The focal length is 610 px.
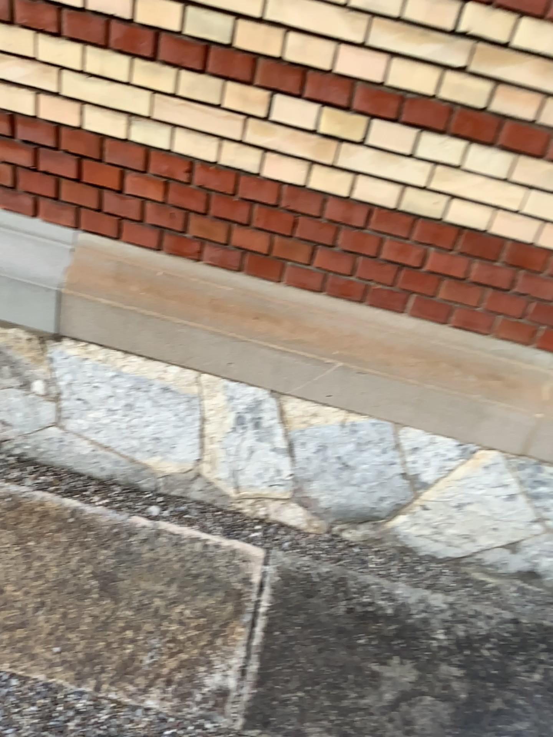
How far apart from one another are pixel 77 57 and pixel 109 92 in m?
0.11

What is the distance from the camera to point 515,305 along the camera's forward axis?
1.73m

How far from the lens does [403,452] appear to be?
1.90 metres

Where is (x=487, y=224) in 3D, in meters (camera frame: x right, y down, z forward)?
(0.57, -0.37, 1.63)

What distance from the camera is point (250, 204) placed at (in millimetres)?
1685

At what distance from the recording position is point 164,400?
192cm

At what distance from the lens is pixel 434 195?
161cm

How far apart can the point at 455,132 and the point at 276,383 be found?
84cm

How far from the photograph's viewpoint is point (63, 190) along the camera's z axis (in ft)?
5.68

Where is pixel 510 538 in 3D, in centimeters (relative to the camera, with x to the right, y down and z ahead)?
(78, 60, 203)

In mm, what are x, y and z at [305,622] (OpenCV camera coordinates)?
(90, 788, 1827)

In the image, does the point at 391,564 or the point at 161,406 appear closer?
the point at 161,406

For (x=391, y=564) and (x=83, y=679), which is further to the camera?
(x=391, y=564)

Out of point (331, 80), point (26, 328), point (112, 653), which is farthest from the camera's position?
point (26, 328)

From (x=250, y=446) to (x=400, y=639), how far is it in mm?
743

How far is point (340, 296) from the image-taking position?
178 centimetres

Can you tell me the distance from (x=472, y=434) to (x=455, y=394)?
146 mm

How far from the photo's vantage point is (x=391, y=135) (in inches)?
60.8

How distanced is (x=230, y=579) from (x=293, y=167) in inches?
49.1

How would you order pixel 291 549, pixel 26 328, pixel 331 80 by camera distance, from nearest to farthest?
pixel 331 80 < pixel 26 328 < pixel 291 549

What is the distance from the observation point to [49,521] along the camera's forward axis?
1943 mm

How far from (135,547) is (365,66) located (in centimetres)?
154

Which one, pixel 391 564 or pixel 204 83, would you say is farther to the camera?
pixel 391 564
